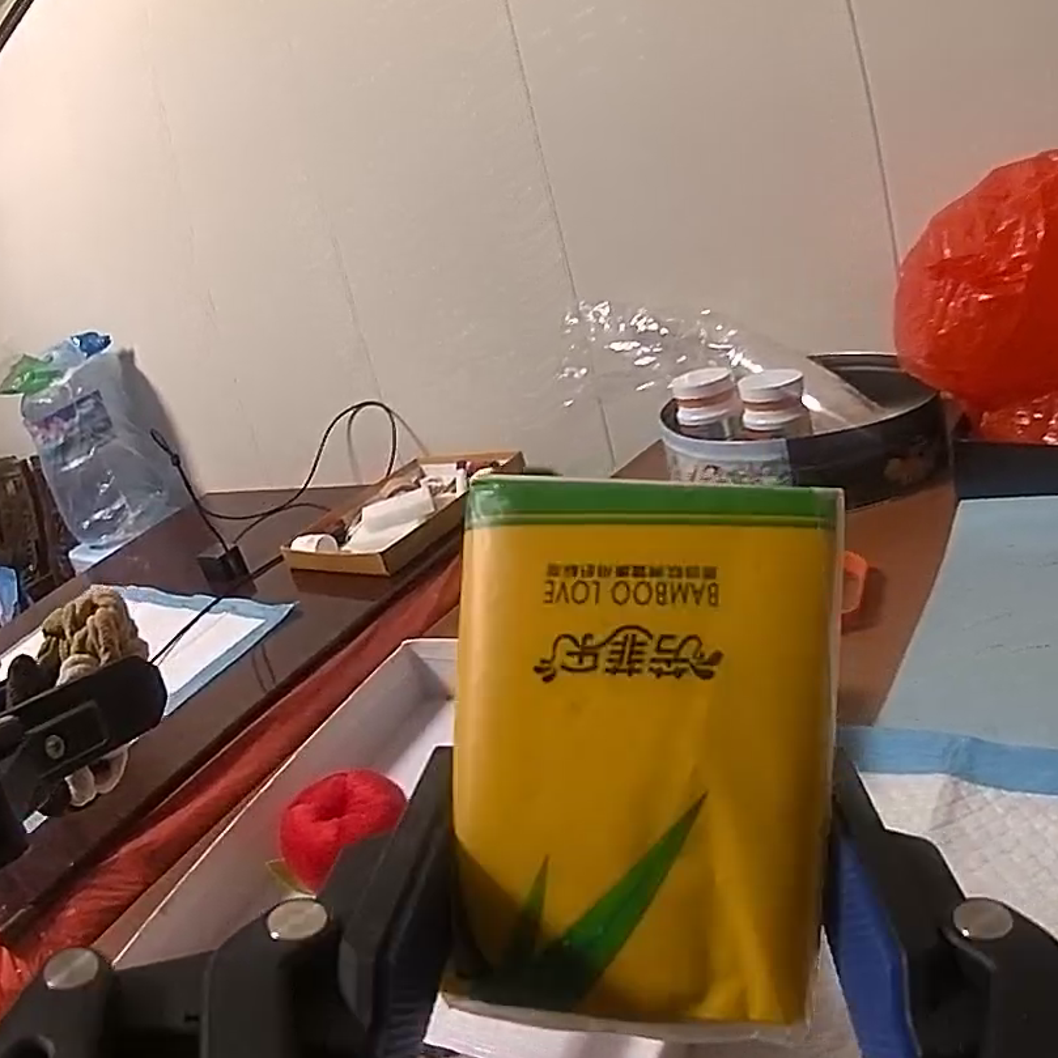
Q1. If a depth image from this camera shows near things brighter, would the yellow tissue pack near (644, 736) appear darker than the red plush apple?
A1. no

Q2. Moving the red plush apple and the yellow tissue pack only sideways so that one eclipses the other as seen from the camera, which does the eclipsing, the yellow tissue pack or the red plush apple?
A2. the yellow tissue pack

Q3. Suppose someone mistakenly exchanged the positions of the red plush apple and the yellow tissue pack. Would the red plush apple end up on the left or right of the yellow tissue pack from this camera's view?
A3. right

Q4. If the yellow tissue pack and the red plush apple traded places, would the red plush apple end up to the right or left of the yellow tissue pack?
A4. right

